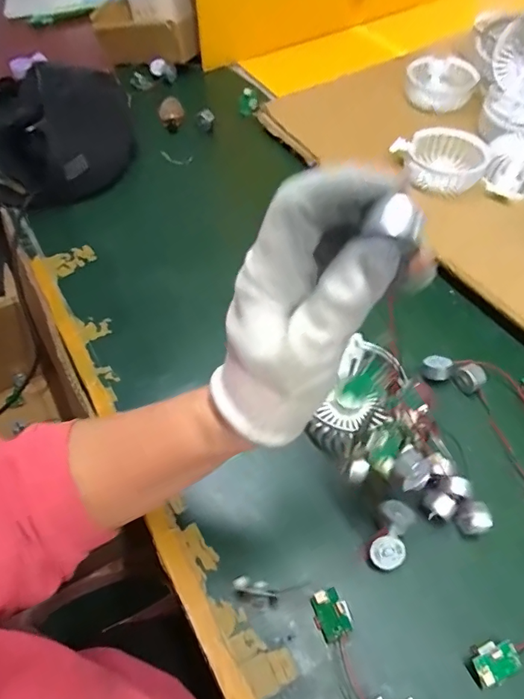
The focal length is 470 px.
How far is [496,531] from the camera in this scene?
35.0 cm

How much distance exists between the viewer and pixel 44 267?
52.4cm

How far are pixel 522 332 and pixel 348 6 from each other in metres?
0.74

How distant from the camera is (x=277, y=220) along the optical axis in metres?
0.19

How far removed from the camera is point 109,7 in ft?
2.81

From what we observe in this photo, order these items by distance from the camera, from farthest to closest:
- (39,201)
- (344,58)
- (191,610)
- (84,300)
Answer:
(344,58)
(39,201)
(84,300)
(191,610)

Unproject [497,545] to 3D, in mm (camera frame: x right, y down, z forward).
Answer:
(181, 153, 346)

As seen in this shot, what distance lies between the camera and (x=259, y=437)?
0.706 ft

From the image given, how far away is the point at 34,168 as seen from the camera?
606mm

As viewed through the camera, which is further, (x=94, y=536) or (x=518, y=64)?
(x=518, y=64)

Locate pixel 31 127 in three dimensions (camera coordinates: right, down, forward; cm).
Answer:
(-28.6, -26.7, 60.8)

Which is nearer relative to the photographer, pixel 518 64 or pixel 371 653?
pixel 371 653

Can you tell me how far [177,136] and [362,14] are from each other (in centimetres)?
47.6

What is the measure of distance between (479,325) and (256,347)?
0.33 metres

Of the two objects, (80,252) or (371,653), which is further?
(80,252)

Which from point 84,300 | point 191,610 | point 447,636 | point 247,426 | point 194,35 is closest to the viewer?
point 247,426

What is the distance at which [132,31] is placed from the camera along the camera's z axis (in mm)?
796

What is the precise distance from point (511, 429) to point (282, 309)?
28.9 cm

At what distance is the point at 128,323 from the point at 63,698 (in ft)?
1.06

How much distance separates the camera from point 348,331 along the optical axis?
7.54 inches

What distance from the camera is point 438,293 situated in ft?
1.51

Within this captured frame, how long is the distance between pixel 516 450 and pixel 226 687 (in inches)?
11.25

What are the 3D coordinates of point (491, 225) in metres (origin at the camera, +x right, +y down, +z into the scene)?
(0.254, -0.131, 0.547)
